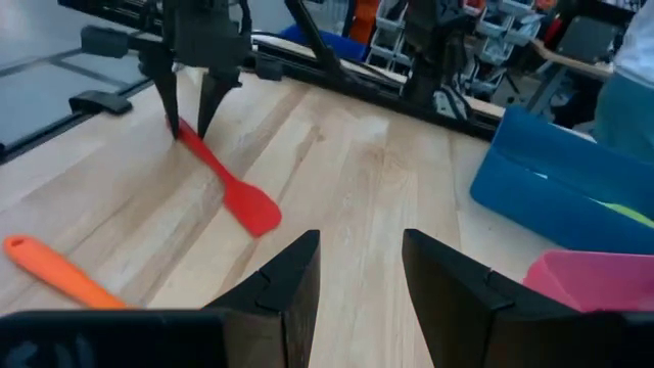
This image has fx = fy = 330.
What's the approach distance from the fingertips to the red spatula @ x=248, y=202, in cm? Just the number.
19.2
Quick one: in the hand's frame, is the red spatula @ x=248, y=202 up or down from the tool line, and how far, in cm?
down by 6.9
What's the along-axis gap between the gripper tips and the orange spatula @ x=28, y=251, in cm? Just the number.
9.7
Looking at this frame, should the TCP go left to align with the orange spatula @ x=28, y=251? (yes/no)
yes
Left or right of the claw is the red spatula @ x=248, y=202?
left
